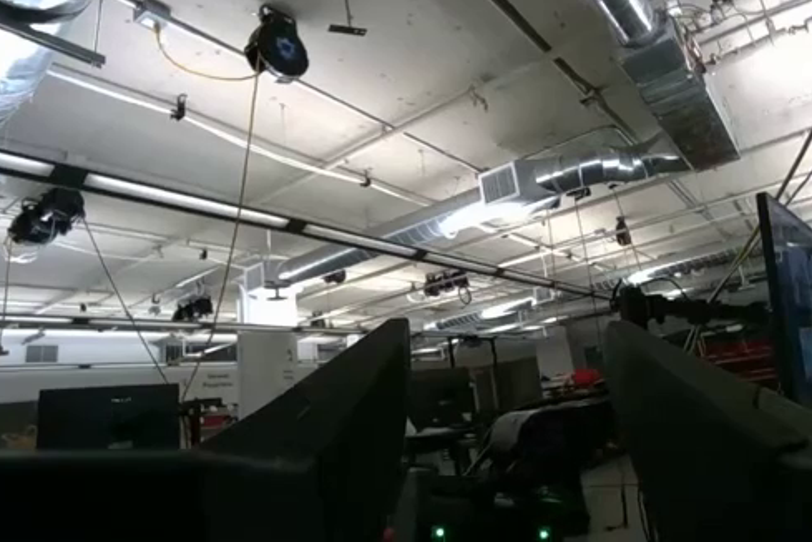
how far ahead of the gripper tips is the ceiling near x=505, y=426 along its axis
0.261 metres
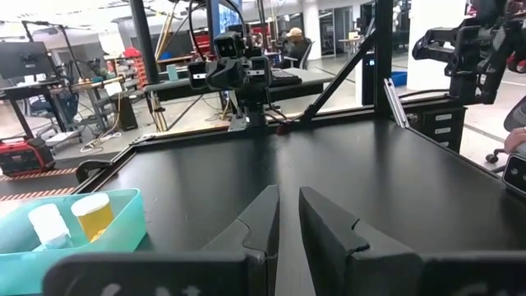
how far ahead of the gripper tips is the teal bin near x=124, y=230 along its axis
0.186 metres
